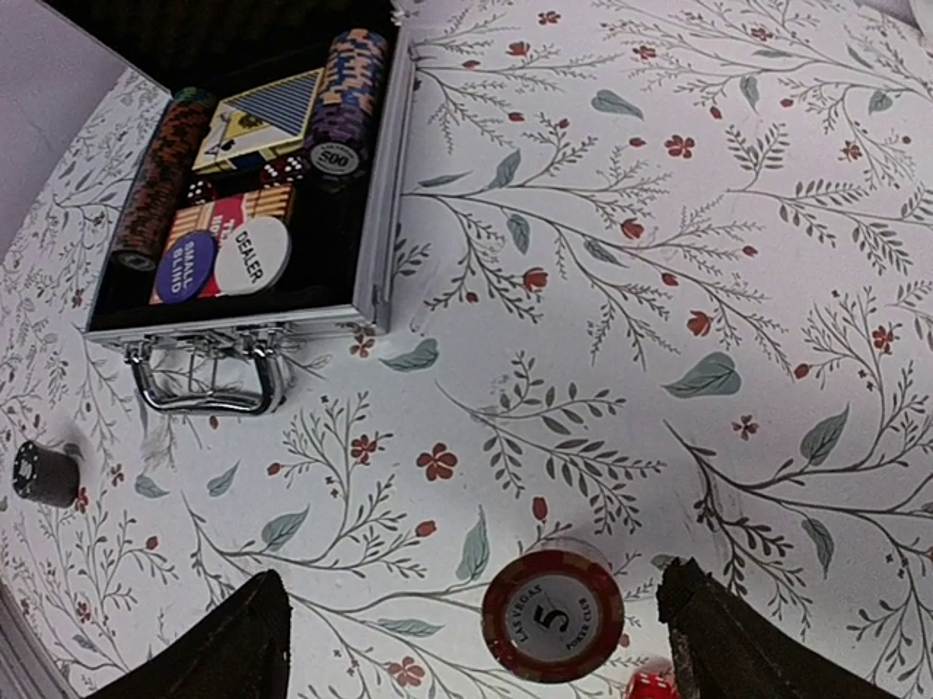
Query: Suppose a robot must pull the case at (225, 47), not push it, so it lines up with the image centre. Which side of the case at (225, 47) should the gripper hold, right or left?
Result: right
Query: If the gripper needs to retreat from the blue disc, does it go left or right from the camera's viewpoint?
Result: right
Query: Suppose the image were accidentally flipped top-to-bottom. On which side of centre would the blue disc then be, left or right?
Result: left
